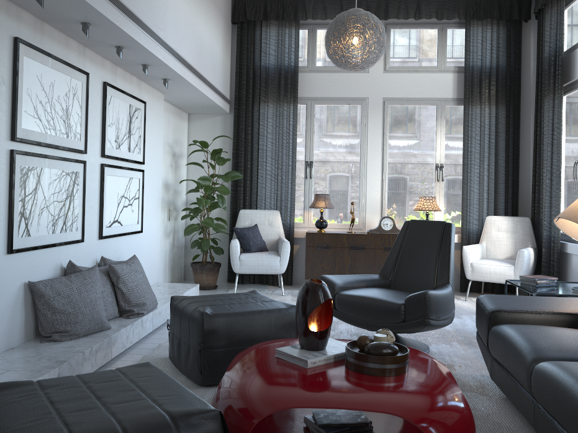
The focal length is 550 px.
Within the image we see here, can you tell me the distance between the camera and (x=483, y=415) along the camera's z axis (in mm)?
2465

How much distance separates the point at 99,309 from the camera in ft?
10.5

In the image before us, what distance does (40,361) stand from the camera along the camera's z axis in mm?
2615

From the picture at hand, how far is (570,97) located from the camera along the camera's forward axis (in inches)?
203

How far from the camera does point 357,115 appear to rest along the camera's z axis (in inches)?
238

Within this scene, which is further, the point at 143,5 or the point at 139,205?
the point at 139,205

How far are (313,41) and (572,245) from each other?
132 inches

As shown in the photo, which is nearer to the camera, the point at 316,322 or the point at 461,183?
the point at 316,322

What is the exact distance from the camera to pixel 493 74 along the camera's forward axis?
5.75 meters

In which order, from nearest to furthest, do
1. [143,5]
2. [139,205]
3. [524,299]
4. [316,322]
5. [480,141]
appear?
[316,322]
[524,299]
[143,5]
[139,205]
[480,141]

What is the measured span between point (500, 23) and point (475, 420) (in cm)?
467

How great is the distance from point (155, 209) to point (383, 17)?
124 inches

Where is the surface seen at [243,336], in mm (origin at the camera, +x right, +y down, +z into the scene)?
(-230, 608, 2819)

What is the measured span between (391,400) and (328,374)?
273 mm

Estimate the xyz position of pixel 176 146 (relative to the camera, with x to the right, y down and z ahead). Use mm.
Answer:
(-1198, -741, 5804)

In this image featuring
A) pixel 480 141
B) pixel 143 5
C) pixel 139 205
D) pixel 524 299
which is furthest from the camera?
pixel 480 141

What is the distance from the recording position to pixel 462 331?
4.07m

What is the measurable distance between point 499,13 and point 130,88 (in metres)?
3.91

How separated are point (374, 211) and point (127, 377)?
4.57 metres

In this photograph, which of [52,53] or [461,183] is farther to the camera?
[461,183]

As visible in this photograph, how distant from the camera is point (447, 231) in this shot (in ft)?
12.2

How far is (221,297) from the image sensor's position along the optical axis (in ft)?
10.3

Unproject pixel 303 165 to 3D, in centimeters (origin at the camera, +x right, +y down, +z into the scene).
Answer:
(16, -57, 612)
